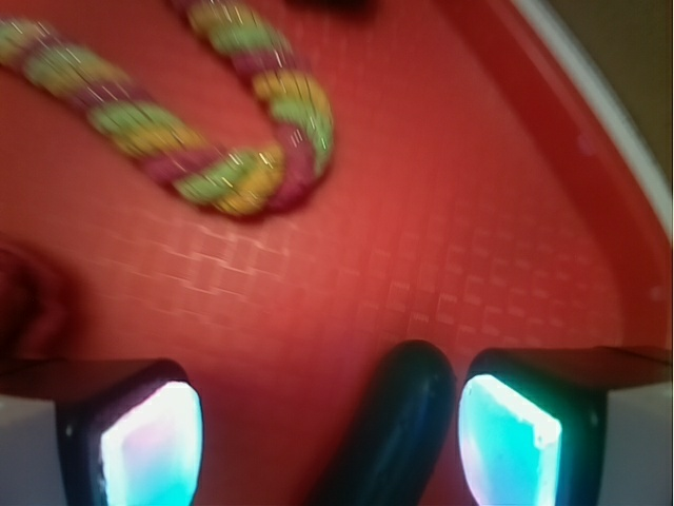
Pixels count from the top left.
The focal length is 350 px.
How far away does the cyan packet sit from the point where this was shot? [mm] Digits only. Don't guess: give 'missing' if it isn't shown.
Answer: missing
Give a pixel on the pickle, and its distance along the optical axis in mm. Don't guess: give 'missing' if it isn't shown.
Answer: (395, 428), 86mm
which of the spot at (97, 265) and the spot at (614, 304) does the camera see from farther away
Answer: spot at (614, 304)
